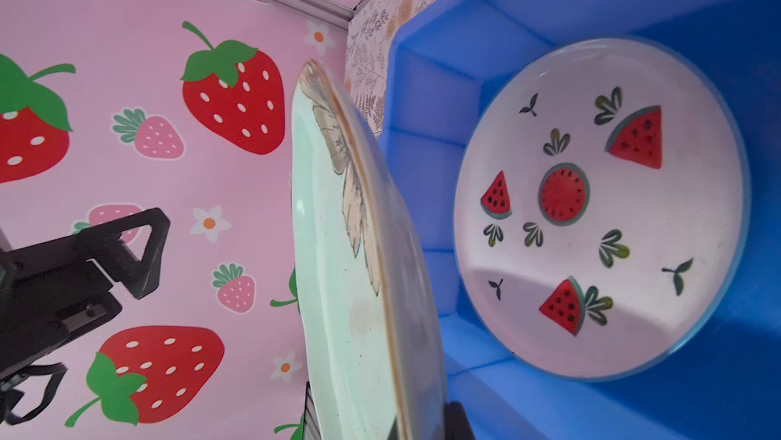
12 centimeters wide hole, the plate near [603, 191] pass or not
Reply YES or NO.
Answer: NO
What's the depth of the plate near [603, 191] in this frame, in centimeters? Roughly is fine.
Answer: Around 21 centimeters
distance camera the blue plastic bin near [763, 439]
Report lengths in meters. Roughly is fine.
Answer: Around 0.16 meters
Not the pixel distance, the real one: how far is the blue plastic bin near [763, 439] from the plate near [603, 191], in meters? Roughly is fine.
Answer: Around 0.13 meters
